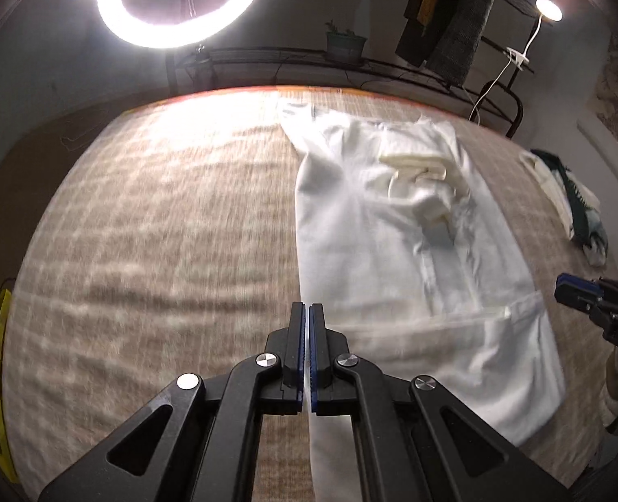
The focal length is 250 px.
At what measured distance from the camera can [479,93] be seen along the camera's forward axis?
1.012 m

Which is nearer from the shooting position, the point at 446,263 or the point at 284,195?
the point at 446,263

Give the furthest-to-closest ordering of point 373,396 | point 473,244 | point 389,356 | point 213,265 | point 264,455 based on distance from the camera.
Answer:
1. point 473,244
2. point 213,265
3. point 389,356
4. point 264,455
5. point 373,396

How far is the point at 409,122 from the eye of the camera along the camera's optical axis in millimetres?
311

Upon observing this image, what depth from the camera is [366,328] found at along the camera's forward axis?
14.8cm

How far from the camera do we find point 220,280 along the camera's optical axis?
0.163m

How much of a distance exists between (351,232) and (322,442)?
146 millimetres

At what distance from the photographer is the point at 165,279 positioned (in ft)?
0.523

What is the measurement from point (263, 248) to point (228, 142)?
145 millimetres

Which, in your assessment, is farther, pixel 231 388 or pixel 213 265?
pixel 213 265

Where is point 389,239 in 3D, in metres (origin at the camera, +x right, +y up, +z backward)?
(0.062, 0.009, -0.186)

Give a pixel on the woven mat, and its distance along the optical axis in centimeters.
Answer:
(162, 242), 17.5 centimeters

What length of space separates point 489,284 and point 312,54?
3.275 feet

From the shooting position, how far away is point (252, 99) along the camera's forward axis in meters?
0.310

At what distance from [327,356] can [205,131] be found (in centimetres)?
28.4

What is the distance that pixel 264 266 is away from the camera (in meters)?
0.171

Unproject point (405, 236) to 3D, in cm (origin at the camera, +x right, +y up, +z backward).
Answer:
(7.5, 1.1, -18.5)

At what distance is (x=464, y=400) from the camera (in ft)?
0.403
